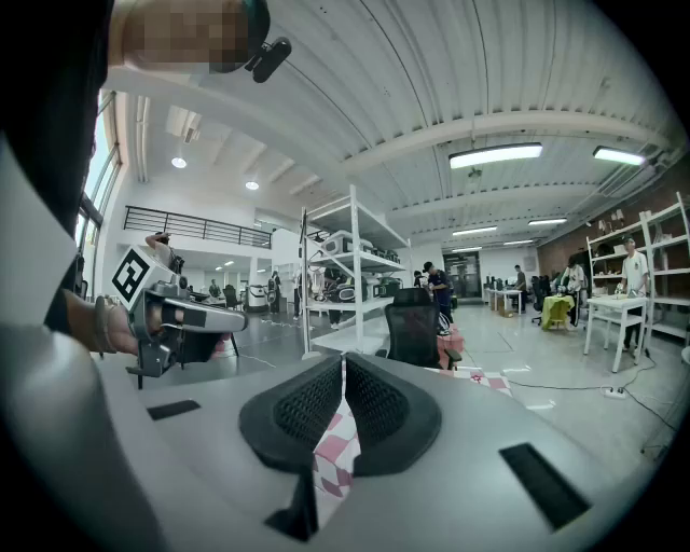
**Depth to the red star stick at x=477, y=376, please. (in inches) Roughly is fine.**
20 inches

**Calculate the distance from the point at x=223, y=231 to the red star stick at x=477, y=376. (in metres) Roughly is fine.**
7.47 metres

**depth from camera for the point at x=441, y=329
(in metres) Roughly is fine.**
1.61 metres

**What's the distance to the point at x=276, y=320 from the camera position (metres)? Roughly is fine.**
4.33 metres

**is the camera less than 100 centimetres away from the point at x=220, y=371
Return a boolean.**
false

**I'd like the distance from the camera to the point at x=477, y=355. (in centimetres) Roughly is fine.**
195 centimetres

